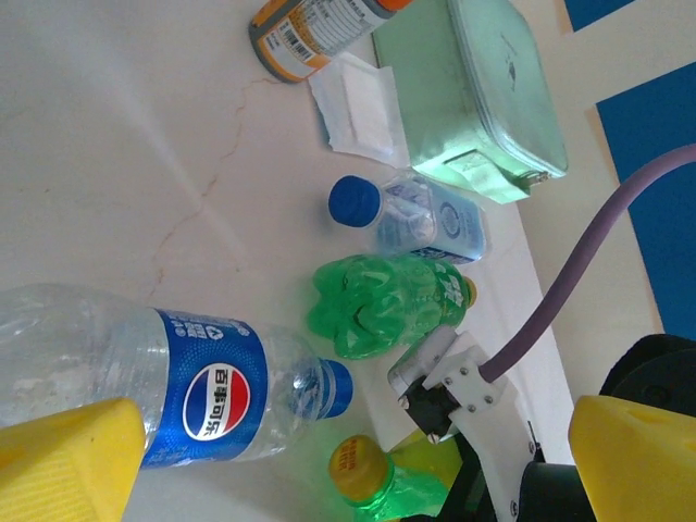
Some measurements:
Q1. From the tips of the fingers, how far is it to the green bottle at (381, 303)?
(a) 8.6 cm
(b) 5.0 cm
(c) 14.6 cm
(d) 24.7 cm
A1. c

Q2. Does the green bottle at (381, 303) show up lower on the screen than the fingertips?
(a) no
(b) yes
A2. a

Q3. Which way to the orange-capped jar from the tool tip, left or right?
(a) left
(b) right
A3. a

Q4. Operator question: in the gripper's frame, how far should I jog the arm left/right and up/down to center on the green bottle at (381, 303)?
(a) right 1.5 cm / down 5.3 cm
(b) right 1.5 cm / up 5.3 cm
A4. a

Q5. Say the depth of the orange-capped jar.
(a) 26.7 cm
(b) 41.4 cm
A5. a

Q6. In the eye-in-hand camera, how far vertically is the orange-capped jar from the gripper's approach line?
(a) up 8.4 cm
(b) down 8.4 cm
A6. a

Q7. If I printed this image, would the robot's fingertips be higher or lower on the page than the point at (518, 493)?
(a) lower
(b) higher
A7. b

